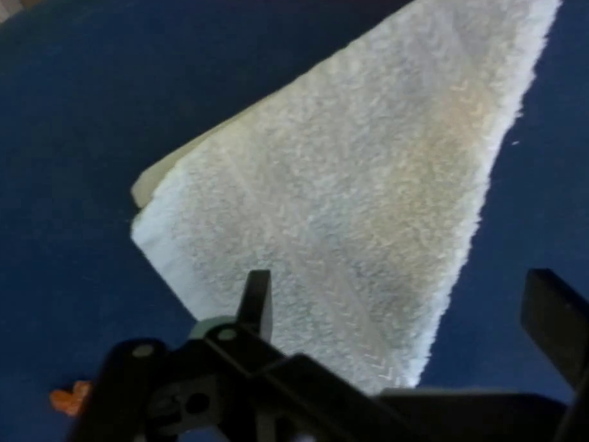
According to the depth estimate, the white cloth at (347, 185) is 0.217 meters from the camera.
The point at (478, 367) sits 0.234 meters from the camera.
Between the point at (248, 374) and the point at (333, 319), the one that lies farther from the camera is the point at (333, 319).
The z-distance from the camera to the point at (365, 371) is 0.242 meters.
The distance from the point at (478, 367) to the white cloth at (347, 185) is 0.115 meters.
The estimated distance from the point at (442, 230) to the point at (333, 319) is 0.069 meters.
